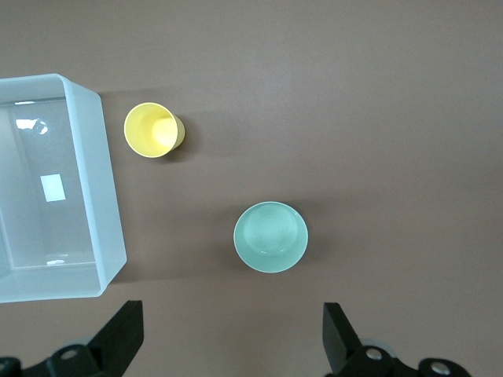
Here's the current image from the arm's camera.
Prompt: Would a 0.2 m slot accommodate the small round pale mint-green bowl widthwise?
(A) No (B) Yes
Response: (B)

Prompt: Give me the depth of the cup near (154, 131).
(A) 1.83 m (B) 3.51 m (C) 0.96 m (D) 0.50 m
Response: (D)

